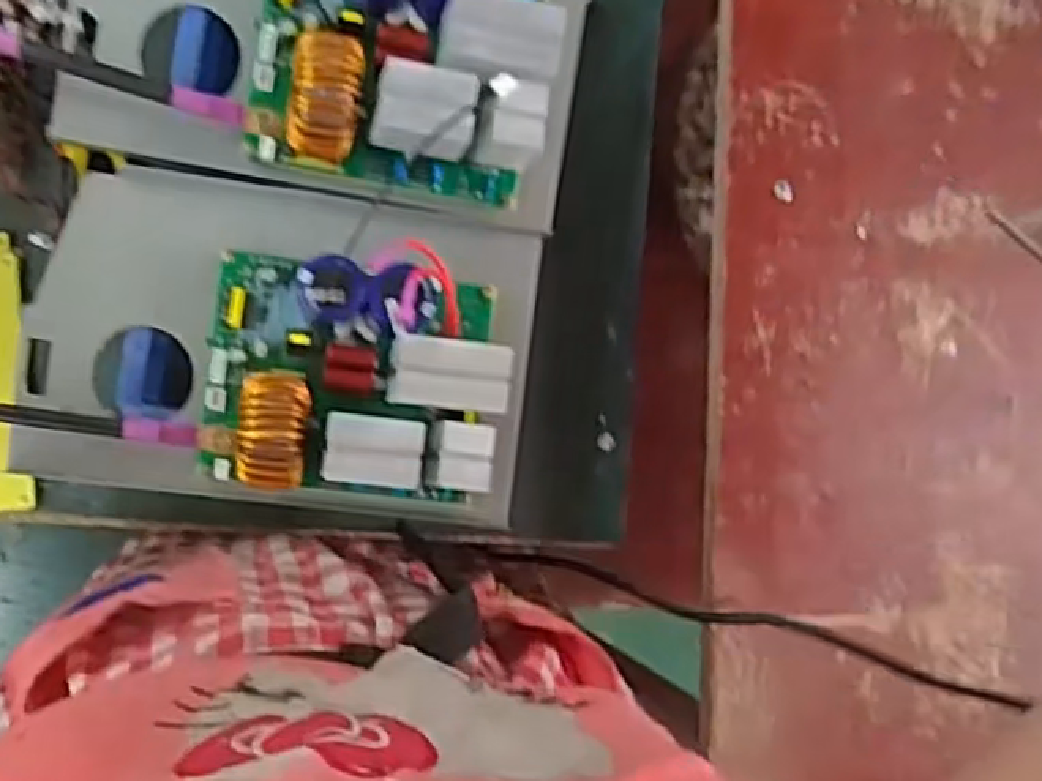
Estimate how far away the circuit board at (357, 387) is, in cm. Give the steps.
Endpoints: (205, 371), (516, 371)
Physical span ~ 16.0 cm
Span in the image = 516 - 205 = 311 px
Focal length ~ 980 px
Distance = focal length * physical span / span in the image = 980 * 16.0 / 311 = 50.4 cm
